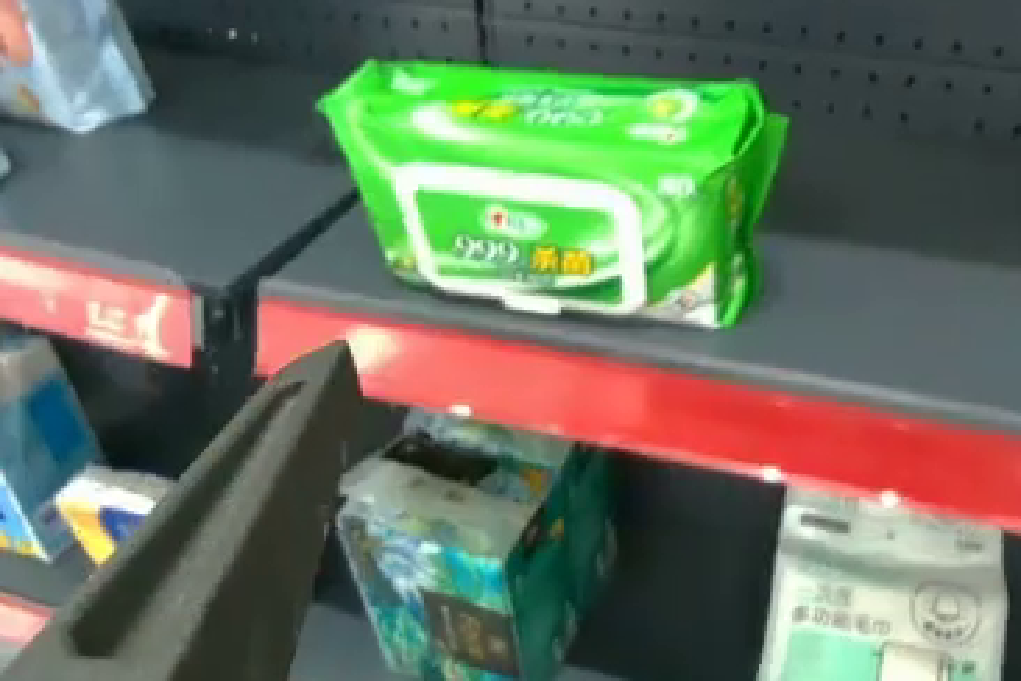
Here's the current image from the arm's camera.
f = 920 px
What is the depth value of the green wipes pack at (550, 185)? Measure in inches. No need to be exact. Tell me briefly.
The green wipes pack at (550, 185) appears at a camera distance of 15 in.
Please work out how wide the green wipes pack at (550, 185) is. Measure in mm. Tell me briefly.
The breadth of the green wipes pack at (550, 185) is about 109 mm.
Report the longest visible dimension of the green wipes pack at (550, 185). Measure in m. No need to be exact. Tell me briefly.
Measured end to end, the green wipes pack at (550, 185) is approximately 0.18 m.
